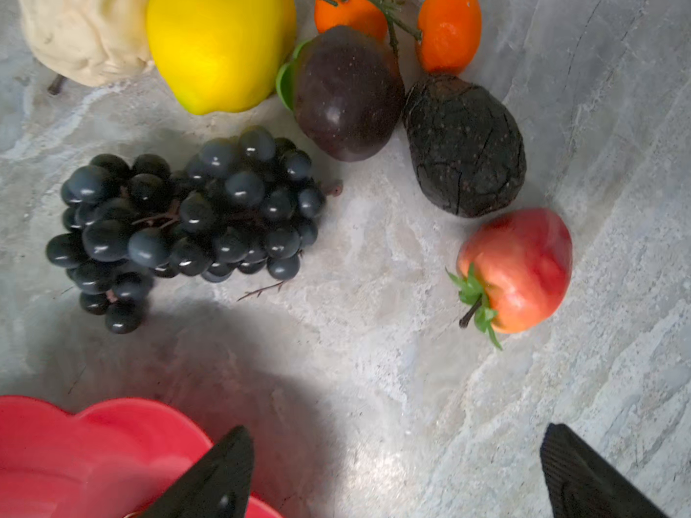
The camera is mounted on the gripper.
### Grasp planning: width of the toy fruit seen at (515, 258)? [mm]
About 68 mm

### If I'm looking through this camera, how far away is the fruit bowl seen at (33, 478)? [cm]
About 20.7 cm

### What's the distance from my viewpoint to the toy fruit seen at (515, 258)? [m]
About 0.167 m

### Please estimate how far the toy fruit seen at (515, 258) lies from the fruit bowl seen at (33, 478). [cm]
About 31.9 cm

